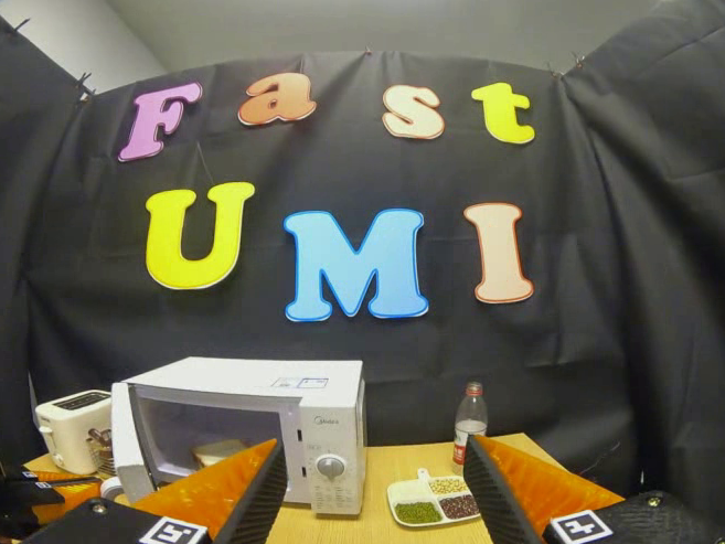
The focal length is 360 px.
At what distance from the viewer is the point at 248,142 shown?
88.3 centimetres

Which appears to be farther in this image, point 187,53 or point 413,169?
point 187,53

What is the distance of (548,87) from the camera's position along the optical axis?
3.002 ft

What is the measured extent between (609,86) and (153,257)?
1.40 meters

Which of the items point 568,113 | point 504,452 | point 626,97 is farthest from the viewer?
point 568,113

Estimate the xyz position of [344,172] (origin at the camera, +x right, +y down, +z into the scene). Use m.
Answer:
(-0.046, -0.290, 0.876)

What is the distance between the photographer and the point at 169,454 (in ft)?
1.67

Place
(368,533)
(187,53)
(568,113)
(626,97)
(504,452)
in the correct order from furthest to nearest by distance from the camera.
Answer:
1. (187,53)
2. (568,113)
3. (626,97)
4. (368,533)
5. (504,452)

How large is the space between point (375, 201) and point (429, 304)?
317 millimetres

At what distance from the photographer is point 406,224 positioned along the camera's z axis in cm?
86.2

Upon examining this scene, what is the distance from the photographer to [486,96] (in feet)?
3.00

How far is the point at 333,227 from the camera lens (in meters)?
0.86

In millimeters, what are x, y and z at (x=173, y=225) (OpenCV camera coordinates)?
(-501, -147, 841)

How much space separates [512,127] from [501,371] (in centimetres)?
77.9

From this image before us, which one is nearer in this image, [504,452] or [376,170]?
[504,452]

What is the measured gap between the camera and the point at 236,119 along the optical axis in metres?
0.89

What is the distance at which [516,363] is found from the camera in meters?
0.80

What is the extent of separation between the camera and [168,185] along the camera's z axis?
859 millimetres

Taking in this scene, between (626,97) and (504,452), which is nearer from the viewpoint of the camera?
(504,452)

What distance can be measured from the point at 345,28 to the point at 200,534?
93.22 inches

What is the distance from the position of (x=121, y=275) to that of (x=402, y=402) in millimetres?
844

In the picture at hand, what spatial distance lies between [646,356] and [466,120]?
866mm

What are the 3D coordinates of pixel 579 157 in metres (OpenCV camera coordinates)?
(0.631, -0.395, 0.846)
